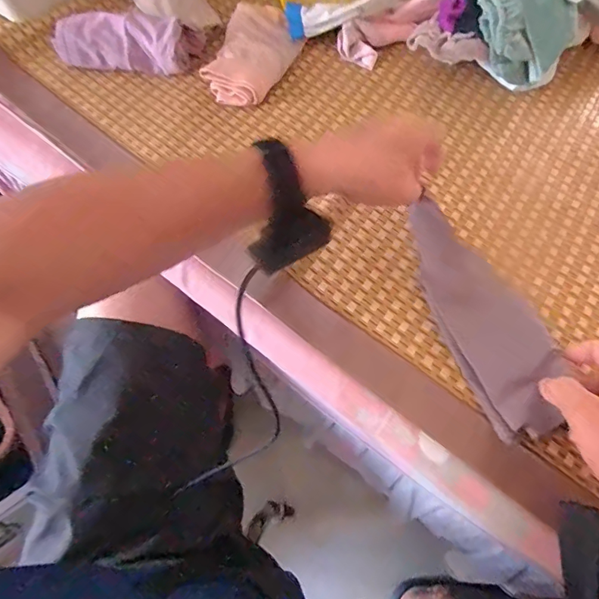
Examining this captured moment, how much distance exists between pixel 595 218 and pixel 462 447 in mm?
304

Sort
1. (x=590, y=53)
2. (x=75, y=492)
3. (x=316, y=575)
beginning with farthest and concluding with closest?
(x=316, y=575) > (x=590, y=53) > (x=75, y=492)

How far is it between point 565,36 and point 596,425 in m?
0.475

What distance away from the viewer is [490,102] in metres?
0.538

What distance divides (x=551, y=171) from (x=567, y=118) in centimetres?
9.8

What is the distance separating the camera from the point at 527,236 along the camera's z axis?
463 millimetres

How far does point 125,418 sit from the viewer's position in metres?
0.505

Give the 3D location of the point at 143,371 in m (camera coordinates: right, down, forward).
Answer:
(-0.169, 0.076, 0.512)

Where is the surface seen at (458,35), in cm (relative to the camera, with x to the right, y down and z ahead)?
(19.6, -32.4, 49.4)

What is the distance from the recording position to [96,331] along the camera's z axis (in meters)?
0.519

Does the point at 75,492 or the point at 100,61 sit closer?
the point at 75,492

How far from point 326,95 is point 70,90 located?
1.192 feet

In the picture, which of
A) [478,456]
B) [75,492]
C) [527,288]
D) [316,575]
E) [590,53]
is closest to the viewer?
[478,456]

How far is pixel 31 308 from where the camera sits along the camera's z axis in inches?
11.34

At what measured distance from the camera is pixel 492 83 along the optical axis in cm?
55.0

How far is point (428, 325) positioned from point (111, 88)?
53.7 cm

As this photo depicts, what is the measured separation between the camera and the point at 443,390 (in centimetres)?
40.3

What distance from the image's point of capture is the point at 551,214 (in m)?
0.473

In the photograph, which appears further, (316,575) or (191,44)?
(316,575)

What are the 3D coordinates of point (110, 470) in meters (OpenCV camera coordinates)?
(-0.194, 0.175, 0.498)

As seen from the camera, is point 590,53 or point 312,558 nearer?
point 590,53

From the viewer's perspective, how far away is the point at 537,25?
0.497 meters

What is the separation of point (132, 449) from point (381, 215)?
0.373 metres
